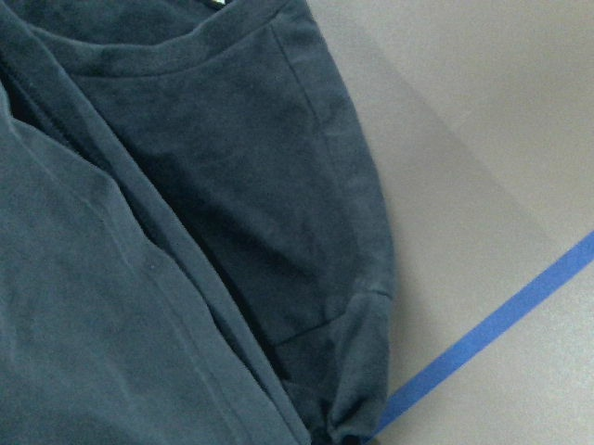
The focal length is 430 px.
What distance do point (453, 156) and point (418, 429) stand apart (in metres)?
0.126

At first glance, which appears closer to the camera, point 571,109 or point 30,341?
point 571,109

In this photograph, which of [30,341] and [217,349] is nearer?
[217,349]

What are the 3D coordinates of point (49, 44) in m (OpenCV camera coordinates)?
(-0.117, -0.083, 0.201)

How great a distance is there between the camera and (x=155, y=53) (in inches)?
7.76

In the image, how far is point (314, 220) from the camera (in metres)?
0.191

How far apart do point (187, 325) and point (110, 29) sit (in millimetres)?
141

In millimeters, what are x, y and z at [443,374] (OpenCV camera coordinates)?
(66, 69, 194)

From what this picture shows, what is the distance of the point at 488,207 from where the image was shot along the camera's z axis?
0.621ft

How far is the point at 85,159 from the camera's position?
0.197 meters

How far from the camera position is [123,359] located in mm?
195

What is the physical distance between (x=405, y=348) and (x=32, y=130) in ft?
0.651

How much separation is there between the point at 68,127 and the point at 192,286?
0.094 metres

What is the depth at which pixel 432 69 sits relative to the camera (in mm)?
189

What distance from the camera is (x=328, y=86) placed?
0.625 ft

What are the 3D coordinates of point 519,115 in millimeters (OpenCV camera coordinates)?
(96, -46, 186)

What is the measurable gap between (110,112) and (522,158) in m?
0.187

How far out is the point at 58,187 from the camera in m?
0.201

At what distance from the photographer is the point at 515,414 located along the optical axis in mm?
192

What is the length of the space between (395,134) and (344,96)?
0.028m
